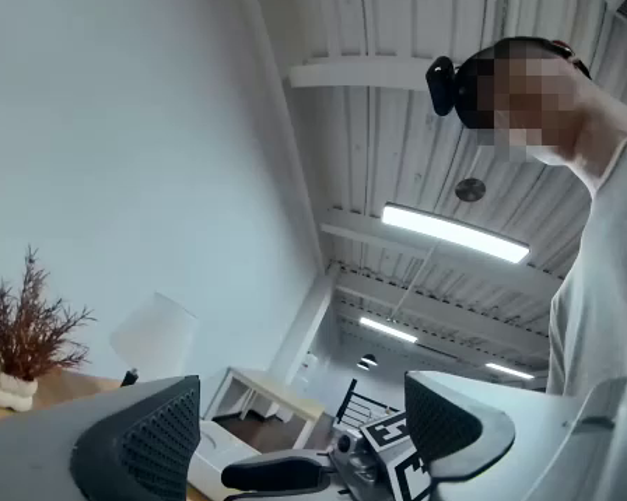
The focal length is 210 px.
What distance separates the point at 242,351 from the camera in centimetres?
189.8

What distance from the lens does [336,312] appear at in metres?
4.456

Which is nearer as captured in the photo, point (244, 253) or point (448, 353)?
point (244, 253)

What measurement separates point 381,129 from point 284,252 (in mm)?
1490

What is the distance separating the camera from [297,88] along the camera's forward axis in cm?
146.3

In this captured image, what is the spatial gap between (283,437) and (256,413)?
19.26 inches

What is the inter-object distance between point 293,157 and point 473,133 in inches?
57.44

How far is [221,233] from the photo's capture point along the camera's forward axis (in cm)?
135.3

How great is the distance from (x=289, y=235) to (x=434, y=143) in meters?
1.603

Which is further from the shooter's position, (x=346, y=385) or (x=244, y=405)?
(x=346, y=385)

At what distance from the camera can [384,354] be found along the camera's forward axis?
4342 mm

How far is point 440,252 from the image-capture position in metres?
2.135

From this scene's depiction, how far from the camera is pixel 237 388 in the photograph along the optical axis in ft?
6.241

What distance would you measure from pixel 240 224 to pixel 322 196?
126.5cm

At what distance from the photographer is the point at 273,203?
1838 mm

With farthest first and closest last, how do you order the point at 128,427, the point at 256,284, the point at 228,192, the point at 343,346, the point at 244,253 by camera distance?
the point at 343,346
the point at 256,284
the point at 244,253
the point at 228,192
the point at 128,427

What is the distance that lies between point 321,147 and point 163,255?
1716 mm

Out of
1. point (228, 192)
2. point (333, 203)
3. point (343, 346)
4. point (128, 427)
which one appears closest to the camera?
point (128, 427)

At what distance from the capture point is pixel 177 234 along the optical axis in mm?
1034

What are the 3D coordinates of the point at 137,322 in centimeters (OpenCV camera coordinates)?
(-40.3, 16.2, 38.1)

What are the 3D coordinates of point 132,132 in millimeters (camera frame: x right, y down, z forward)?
(-779, -536, 685)

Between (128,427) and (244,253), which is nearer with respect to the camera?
(128,427)

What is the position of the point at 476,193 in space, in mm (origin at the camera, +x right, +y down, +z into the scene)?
(997, -357, 1120)
